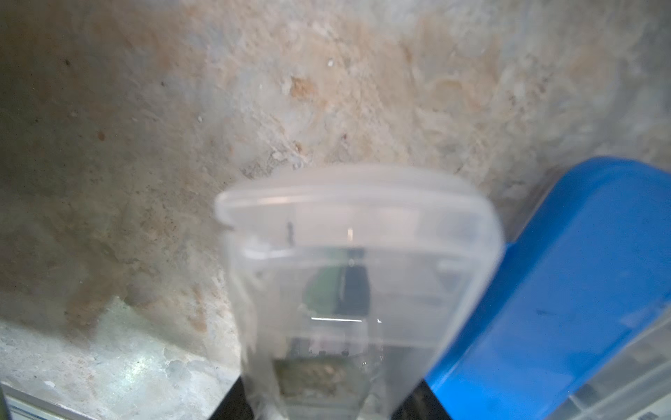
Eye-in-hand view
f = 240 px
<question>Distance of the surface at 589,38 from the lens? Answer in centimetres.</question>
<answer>7.0cm</answer>
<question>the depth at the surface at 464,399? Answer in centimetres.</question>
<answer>10.5cm</answer>
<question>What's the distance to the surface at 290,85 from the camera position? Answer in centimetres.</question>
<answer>8.5cm</answer>
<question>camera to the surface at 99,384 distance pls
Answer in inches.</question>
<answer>6.7in</answer>
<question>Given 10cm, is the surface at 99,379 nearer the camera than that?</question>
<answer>no</answer>
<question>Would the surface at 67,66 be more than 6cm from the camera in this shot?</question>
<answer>yes</answer>
